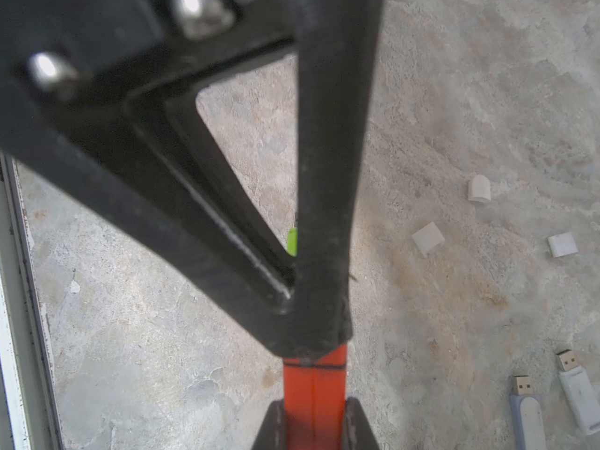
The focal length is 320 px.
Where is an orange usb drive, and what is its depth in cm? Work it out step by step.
Pixel: (313, 383)
Edge pixels: (283, 405), (345, 406)
Span in pixels = √((345 − 283)² + (406 − 405)²) = 62 px
True span ≈ 1.6 cm
Distance = focal length × true span / span in pixels = 320 × 1.6 / 62 = 8.3 cm
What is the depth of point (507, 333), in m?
0.243
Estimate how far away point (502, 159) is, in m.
0.273
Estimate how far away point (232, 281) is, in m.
0.063
